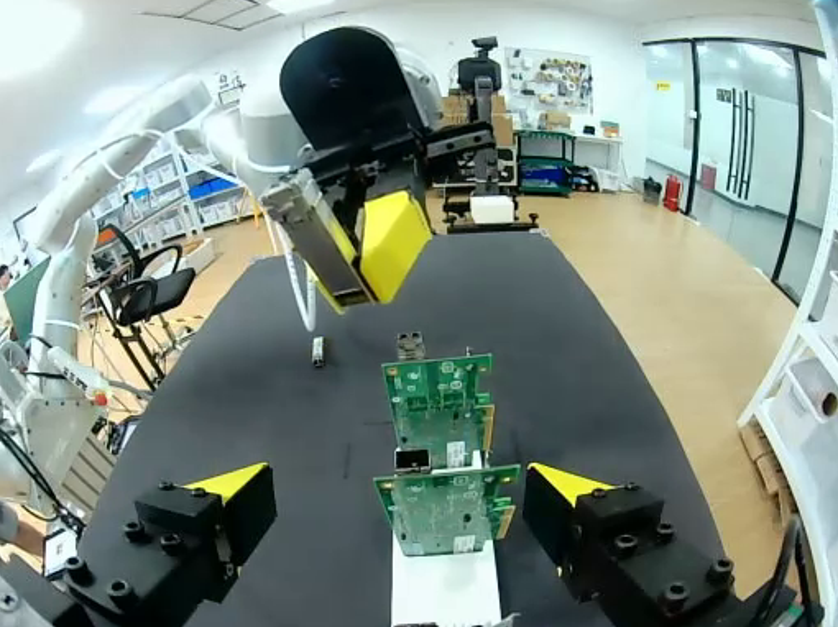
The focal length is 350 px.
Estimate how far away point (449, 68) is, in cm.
273.6
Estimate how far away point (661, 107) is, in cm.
268.5
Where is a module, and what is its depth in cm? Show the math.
Location: (442, 417)
Edges: (394, 418), (494, 409)
Apparent size = sqrt((494 - 394)^2 + (418 - 409)^2) = 100 px
Actual size: about 6.8 cm
Distance from the camera = focal length * actual size / apparent size = 350 * 6.8 / 100 = 23.8 cm
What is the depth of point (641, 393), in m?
0.34
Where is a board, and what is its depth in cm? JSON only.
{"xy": [454, 511], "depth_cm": 16.7}
